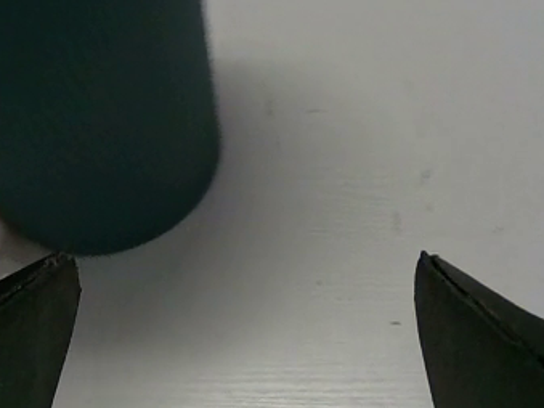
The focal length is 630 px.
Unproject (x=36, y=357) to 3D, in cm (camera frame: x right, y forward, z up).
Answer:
(-4.7, 12.4, -3.0)

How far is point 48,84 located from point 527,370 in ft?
0.715

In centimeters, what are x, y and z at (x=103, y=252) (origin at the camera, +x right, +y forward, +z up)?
(-10.9, 40.6, -3.2)

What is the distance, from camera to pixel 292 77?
485 millimetres

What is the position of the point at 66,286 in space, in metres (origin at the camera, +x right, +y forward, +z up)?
(-0.047, 0.143, -0.019)

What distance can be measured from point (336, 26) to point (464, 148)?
6.10 inches

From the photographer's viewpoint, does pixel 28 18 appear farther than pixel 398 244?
No

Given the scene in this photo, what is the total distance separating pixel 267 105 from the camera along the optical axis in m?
0.471

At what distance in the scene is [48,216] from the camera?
13.53 inches

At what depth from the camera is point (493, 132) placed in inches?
17.25

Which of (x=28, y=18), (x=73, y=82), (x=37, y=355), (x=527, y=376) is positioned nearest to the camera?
(x=527, y=376)

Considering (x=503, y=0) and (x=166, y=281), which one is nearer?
(x=166, y=281)

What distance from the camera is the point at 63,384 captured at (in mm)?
367

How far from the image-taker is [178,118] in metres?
0.341

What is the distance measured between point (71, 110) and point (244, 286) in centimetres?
16.8

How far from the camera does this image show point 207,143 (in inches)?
15.88

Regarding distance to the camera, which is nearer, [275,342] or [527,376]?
[527,376]

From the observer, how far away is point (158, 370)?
0.367 m

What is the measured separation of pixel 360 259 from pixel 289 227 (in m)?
0.051

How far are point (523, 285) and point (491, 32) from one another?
0.218 m

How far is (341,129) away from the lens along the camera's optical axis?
17.80 inches

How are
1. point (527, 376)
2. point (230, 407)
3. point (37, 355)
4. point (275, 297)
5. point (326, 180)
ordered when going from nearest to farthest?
1. point (527, 376)
2. point (37, 355)
3. point (230, 407)
4. point (275, 297)
5. point (326, 180)

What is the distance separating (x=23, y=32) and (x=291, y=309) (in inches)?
8.76
